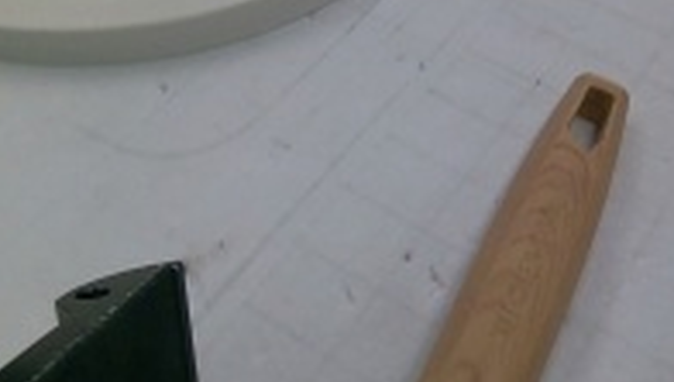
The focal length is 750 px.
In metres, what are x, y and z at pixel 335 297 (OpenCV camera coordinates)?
(0.000, 0.025, 0.178)

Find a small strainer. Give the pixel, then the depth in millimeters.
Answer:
[503,314], 150 millimeters

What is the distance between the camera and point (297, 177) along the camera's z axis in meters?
0.199

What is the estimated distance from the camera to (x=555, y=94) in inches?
8.25

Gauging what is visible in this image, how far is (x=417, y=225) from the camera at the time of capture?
18.8 centimetres

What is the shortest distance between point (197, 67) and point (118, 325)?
5.96 inches

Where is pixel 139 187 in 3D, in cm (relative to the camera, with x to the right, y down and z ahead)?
(-4.8, 0.0, 20.1)

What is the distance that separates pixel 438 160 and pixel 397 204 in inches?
0.71

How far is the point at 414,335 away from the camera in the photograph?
6.70 inches

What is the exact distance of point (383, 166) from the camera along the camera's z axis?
7.83 inches

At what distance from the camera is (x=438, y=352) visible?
5.90 inches

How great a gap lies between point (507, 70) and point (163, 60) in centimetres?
9.8

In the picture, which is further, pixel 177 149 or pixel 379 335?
pixel 177 149

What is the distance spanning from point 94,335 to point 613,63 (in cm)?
18.1

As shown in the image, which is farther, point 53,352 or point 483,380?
point 483,380

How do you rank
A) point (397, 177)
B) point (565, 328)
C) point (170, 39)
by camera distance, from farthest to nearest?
point (170, 39) > point (397, 177) > point (565, 328)

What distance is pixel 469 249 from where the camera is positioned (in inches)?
7.17

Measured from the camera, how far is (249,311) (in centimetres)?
17.8
